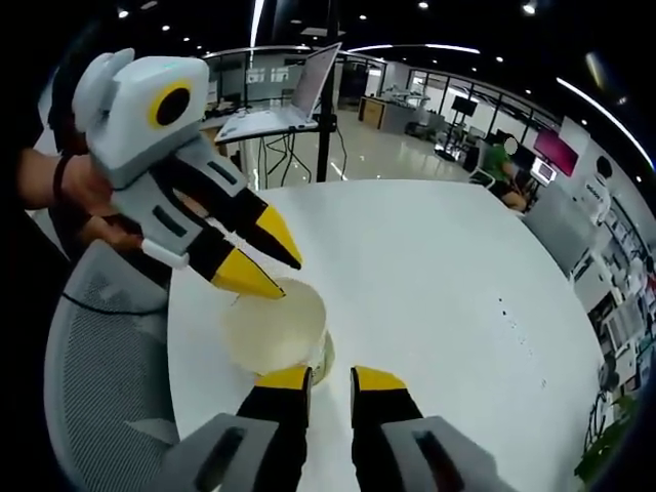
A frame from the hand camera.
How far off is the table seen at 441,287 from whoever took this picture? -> 36.1 cm
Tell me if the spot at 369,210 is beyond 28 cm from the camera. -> yes
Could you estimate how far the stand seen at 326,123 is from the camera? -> 59.3 cm
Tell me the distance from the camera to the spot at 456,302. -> 34.0 cm
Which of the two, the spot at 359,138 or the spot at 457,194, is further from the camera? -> the spot at 359,138
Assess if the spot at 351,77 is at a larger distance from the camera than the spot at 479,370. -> yes
